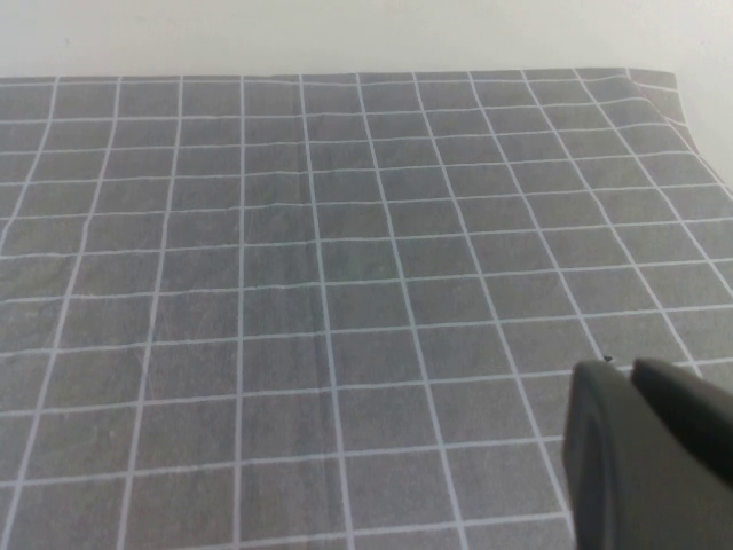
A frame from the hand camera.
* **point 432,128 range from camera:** 509 mm.
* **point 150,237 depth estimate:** 398 mm.
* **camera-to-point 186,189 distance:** 437 mm.
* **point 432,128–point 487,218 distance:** 112 mm.
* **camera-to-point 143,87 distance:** 531 mm.
